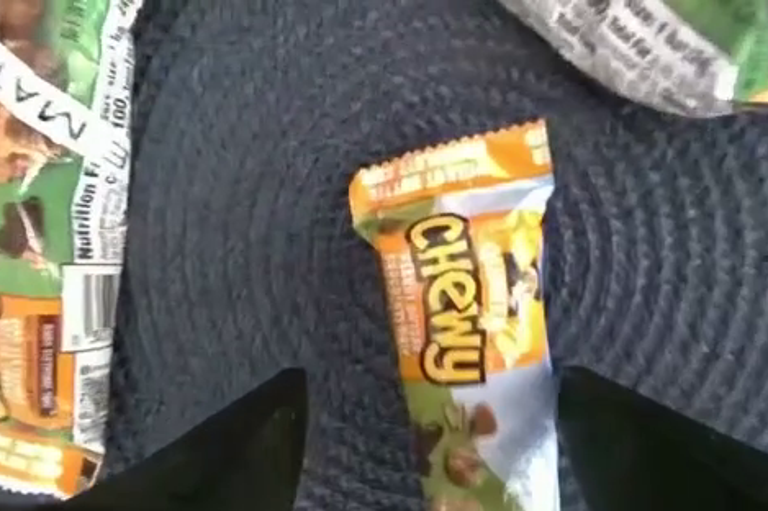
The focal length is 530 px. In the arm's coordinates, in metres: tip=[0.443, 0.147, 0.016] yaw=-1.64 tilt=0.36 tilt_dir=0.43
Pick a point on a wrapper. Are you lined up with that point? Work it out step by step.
Wrapper: at (31, 387)
Where the gripper would land: (433, 384)
Error right in the image: about -0.094 m
Error up in the image: about -0.004 m
Image right, in the arm's axes = (cos(yaw), sin(yaw)) = (cos(-1.64), sin(-1.64)) = (-0.069, -0.998)
Image up, in the arm's axes = (-sin(yaw), cos(yaw)) = (0.998, -0.069)
Move = error right * image right + error up * image up = -0.094 * (-0.069, -0.998) + (-0.004) * (0.998, -0.069) = (0.002, 0.094) m
Goal = tip + move = (0.443, 0.147) + (0.002, 0.094) = (0.445, 0.241) m
Length of the move = sqrt(0.002^2 + 0.094^2) = 0.094 m
Lined up (within 0.02 m)? 0.094 >= 0.02, so no
